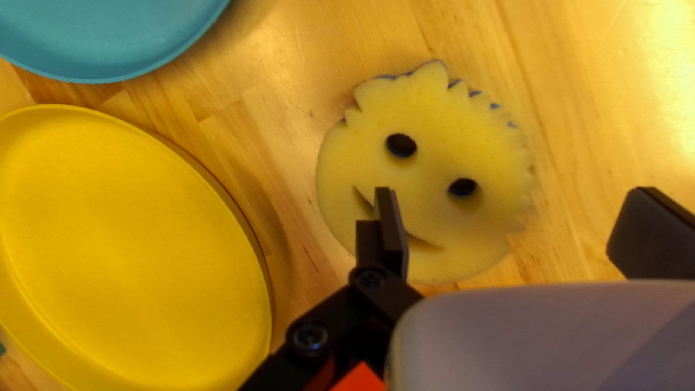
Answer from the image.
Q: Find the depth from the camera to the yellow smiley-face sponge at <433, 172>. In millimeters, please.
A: Around 182 mm
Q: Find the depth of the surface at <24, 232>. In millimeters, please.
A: Around 304 mm
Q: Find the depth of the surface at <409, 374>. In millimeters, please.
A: Around 67 mm
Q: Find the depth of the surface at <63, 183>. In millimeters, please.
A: Around 279 mm
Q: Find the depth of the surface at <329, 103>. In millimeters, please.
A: Around 218 mm
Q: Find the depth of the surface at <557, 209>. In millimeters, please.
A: Around 210 mm
